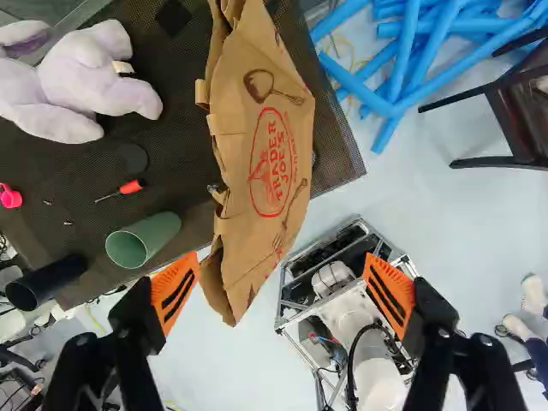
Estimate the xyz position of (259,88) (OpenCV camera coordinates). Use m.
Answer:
(-0.030, -0.167, 0.273)

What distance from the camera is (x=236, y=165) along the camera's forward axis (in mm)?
238

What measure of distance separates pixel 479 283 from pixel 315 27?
1739 millimetres

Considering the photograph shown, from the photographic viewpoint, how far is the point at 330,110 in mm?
488

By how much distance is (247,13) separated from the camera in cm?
17.3

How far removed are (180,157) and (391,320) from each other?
564 millimetres

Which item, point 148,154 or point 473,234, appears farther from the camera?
point 473,234

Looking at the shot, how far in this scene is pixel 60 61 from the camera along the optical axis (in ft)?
1.151

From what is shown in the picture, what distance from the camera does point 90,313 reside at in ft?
4.914

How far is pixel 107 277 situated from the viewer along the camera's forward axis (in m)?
0.642

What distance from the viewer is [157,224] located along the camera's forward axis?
1.590 feet

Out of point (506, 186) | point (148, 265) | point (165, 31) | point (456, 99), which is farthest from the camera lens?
point (506, 186)

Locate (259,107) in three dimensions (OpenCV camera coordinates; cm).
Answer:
(-3.3, -14.9, 28.7)

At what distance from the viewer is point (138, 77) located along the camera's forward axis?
0.481 m

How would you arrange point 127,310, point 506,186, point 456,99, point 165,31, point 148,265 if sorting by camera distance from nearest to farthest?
point 127,310 < point 165,31 < point 148,265 < point 456,99 < point 506,186

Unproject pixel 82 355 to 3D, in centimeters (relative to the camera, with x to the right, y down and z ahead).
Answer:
(-9.3, 6.6, 9.1)

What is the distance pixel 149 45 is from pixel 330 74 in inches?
30.21

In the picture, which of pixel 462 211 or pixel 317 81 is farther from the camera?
pixel 462 211

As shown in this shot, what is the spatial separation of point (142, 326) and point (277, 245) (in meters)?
0.268

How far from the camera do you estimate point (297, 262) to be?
1.101 m

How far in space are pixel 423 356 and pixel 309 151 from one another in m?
0.446

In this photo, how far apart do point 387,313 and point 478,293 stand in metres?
1.746

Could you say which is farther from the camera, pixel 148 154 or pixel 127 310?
pixel 148 154
